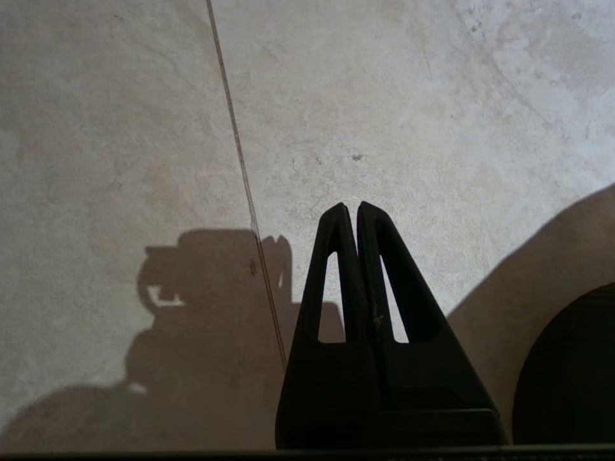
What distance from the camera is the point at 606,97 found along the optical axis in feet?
0.946

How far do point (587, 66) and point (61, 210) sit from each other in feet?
1.206

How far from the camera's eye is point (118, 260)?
0.262 m

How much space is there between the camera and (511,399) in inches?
10.48

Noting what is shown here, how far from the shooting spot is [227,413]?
25.7cm

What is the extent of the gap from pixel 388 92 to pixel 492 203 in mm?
103

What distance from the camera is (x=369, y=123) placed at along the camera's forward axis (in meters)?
0.278

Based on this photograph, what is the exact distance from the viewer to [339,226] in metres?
0.114

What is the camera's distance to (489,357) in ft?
0.880

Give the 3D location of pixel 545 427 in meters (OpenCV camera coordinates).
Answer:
(0.138, 0.114, 0.235)

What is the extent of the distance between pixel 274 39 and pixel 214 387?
0.229m

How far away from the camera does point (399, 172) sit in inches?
10.87

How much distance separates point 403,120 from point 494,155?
67mm

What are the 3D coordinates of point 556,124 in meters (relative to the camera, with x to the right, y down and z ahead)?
(0.173, -0.074, 0.285)

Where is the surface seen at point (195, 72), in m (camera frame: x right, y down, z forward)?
(-0.073, -0.104, 0.275)

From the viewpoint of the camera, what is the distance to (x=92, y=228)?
0.861ft

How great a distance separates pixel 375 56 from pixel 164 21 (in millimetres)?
141

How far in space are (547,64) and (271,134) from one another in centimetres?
20.0
